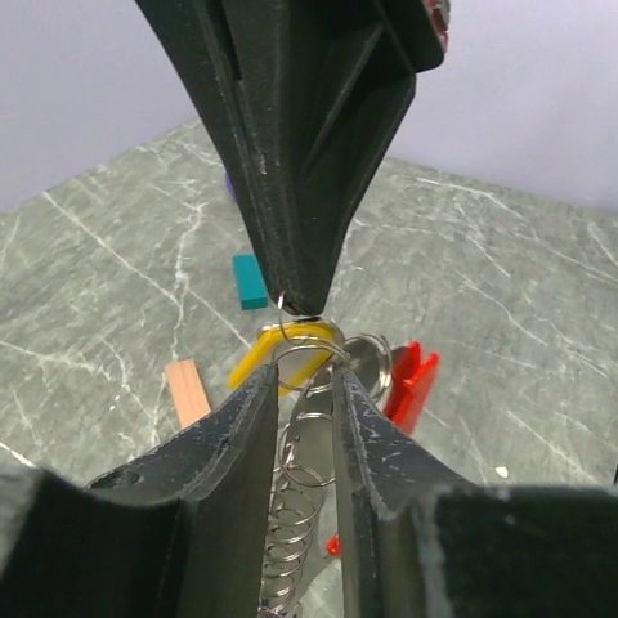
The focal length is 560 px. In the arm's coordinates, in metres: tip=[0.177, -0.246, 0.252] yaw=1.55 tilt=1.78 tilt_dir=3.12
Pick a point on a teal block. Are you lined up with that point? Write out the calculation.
Teal block: pixel (243, 286)
Where the gripper would land, going straight down: below the picture
Error right in the picture ≈ -0.080 m
Error up in the picture ≈ 0.337 m
Picture right, in the arm's axes = (cos(yaw), sin(yaw)) = (cos(1.55), sin(1.55)) = (0.021, 1.000)
Picture up, in the arm's axes = (-sin(yaw), cos(yaw)) = (-1.000, 0.021)
Move = error right × picture right + error up × picture up = -0.080 × (0.021, 1.000) + 0.337 × (-1.000, 0.021) = (-0.339, -0.073) m
New position = tip + move = (0.177, -0.246) + (-0.339, -0.073) = (-0.162, -0.319) m
Distance to move = √((-0.339)² + (-0.073)²) = 0.347 m
Lined up (within 0.02 m)? 0.347 ≥ 0.02, so no
